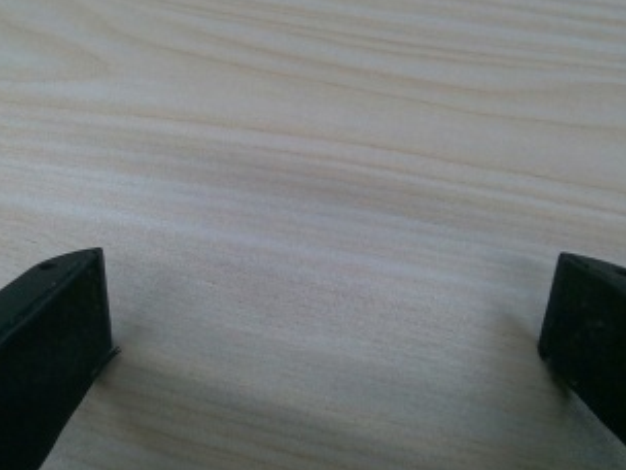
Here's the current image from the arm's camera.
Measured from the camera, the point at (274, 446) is 92 mm away.
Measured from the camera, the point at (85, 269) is 65 mm away.
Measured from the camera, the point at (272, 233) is 112 mm away.
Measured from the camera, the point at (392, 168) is 123 mm away.
